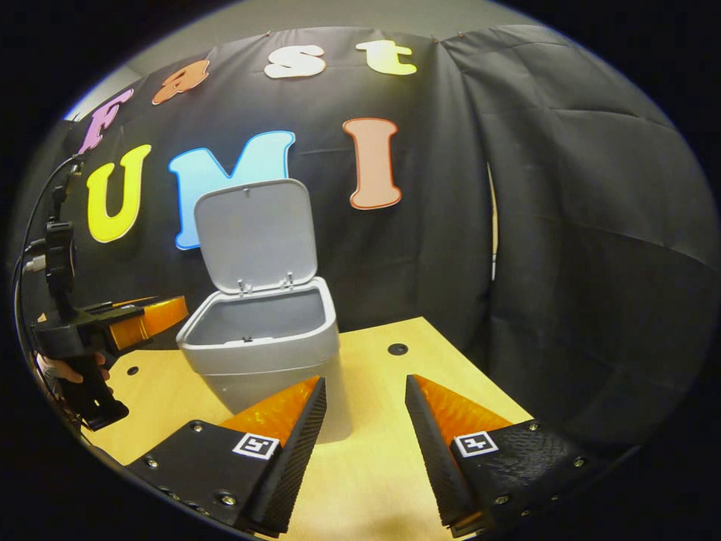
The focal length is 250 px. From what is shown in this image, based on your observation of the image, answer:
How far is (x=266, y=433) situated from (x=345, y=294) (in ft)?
2.035

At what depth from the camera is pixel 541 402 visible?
0.502 metres

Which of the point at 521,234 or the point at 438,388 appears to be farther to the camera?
the point at 521,234

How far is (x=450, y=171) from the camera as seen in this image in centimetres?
62.8

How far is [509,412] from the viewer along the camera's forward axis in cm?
32.1

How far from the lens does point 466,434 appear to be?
0.068 metres

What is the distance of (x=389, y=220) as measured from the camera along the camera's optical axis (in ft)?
2.191

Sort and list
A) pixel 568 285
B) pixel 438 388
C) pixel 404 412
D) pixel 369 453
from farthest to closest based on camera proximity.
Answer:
pixel 568 285 > pixel 404 412 > pixel 369 453 > pixel 438 388

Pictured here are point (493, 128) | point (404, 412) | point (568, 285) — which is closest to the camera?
point (404, 412)

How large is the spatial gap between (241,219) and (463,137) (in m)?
0.660

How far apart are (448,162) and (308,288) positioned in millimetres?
578

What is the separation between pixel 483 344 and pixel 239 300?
0.792 meters

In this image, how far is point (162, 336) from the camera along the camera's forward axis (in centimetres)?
56.2

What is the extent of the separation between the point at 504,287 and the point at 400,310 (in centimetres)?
34.1

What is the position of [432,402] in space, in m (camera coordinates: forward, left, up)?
(0.101, -0.036, -0.075)

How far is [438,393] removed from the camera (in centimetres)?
10.9

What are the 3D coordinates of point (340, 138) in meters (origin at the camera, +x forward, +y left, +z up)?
(0.548, 0.054, 0.397)

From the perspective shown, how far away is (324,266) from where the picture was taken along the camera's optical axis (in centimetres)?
64.9

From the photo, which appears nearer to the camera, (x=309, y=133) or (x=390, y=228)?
(x=309, y=133)

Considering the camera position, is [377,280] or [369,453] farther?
[377,280]

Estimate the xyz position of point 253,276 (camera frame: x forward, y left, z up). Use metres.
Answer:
(0.386, 0.185, -0.011)

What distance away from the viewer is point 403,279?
2.396 ft

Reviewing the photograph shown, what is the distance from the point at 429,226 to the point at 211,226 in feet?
1.914
